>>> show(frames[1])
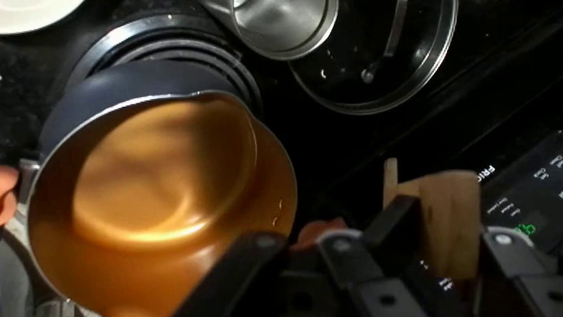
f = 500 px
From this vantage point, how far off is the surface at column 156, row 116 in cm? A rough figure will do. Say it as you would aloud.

Forty-eight centimetres.

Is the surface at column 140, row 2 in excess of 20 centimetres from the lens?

Yes.

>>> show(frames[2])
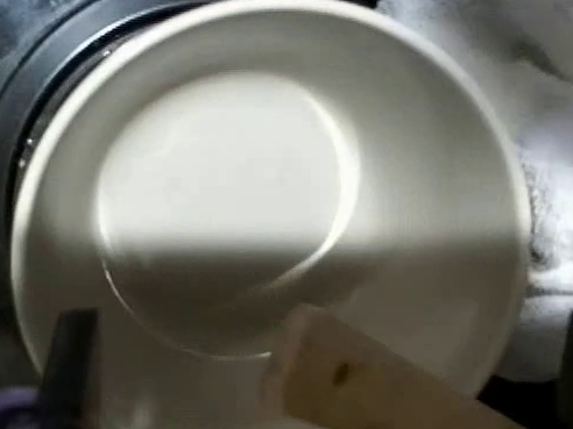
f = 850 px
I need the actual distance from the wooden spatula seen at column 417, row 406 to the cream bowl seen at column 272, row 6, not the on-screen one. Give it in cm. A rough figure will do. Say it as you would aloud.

Twelve centimetres.

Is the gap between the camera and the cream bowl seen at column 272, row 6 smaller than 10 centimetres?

No.

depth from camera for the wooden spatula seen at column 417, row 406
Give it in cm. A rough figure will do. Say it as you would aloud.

Twenty-three centimetres.

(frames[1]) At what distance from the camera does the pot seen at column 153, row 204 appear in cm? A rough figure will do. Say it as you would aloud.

Fifty-two centimetres.

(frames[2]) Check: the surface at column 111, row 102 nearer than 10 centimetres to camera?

No.

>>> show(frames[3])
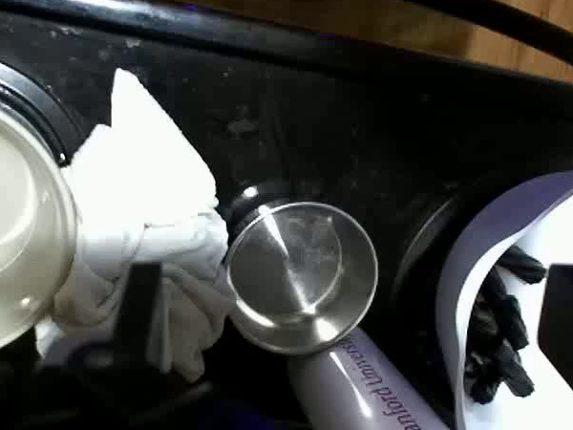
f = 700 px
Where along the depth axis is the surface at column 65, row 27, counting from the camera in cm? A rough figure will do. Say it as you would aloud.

Forty-five centimetres.

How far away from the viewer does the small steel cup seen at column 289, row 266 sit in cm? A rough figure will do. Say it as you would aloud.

Fifty-three centimetres.

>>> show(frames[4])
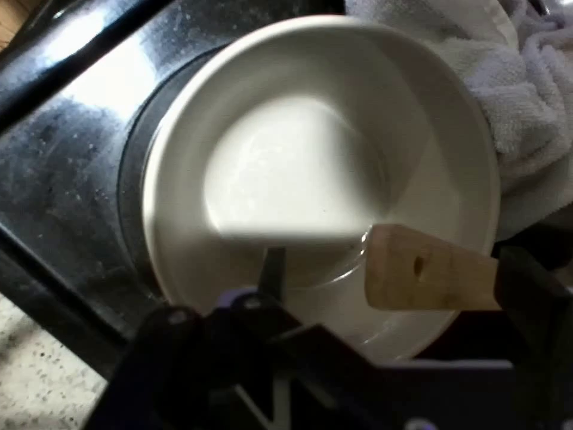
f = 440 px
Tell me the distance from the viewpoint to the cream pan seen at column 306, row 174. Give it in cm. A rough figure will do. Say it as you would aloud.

Twenty-five centimetres.

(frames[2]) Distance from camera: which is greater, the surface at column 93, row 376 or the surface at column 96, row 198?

The surface at column 96, row 198.

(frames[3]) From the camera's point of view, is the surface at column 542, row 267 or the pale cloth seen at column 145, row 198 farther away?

The surface at column 542, row 267.

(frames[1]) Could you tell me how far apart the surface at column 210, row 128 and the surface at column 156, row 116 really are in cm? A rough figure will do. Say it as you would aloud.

Five centimetres.

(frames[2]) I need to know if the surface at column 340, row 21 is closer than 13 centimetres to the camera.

No.

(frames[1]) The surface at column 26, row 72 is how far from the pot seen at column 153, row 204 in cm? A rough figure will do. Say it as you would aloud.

Seventeen centimetres.

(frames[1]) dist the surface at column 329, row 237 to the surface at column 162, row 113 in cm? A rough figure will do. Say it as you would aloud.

Thirty-eight centimetres.

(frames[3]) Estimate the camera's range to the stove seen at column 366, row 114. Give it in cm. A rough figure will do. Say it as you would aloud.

Fifty-two centimetres.

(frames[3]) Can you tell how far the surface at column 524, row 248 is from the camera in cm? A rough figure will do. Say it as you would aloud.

Fifty-six centimetres.

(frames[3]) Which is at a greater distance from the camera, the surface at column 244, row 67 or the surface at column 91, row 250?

The surface at column 244, row 67.

